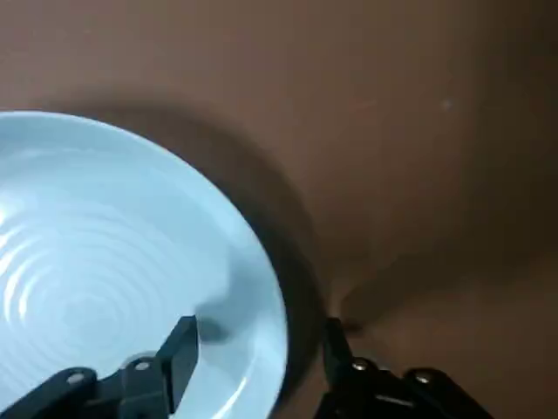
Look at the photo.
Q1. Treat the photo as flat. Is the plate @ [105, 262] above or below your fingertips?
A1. above

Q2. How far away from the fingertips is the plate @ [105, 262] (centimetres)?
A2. 7.5 centimeters

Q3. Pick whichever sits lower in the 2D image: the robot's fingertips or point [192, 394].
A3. point [192, 394]

